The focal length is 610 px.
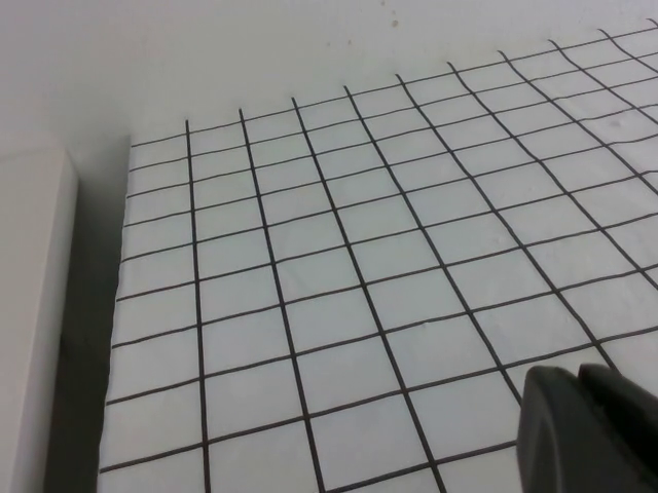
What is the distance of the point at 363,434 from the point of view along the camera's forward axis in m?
0.30

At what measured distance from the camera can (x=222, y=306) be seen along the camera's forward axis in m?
0.38

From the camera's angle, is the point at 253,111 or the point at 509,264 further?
the point at 253,111

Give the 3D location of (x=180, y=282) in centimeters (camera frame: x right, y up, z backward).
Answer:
(-9.9, -2.2, -40.5)

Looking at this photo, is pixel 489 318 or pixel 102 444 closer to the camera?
pixel 102 444

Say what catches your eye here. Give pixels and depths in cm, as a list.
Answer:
- block (32, 309): 41.5 cm

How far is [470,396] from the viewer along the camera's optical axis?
0.997 ft

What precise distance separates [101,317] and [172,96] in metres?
0.27

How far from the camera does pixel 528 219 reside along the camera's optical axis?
0.40 meters

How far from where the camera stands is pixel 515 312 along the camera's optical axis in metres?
0.34

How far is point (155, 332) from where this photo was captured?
0.37 metres

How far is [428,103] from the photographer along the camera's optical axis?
54.8 centimetres

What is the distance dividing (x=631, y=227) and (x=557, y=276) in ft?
0.22

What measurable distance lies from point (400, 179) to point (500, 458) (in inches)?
9.35

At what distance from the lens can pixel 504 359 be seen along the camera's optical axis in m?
0.32

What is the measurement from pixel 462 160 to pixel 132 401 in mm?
288

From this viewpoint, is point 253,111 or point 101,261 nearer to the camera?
point 253,111

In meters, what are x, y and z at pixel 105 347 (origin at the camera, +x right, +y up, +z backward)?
(-0.252, -0.111, -0.695)
